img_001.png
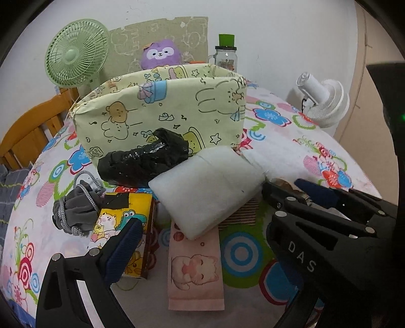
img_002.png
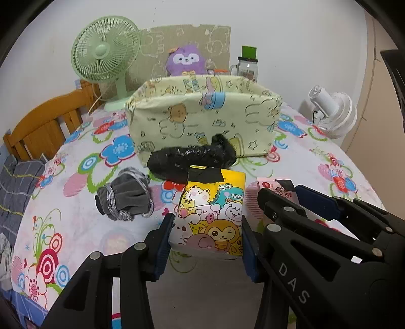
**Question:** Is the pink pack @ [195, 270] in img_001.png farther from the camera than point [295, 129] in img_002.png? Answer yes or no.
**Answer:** No

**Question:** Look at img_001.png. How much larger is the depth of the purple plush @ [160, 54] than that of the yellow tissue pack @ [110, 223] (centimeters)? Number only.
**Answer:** 27.0

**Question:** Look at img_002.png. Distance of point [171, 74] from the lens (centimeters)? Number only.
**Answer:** 45.1

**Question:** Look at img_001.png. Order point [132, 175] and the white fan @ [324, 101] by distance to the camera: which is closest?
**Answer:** point [132, 175]

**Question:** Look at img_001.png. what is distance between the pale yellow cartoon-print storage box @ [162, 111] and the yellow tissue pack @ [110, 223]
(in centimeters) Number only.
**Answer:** 11.5

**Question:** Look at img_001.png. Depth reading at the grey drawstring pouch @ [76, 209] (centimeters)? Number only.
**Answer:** 10.6

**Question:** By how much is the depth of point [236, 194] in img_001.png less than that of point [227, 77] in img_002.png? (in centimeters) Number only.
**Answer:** 14.3

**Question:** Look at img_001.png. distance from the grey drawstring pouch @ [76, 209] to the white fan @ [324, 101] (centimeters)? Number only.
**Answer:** 87.4

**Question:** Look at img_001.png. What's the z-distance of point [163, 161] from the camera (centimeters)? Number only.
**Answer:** 13.8

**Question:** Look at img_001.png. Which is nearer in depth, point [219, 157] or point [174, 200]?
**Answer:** point [174, 200]

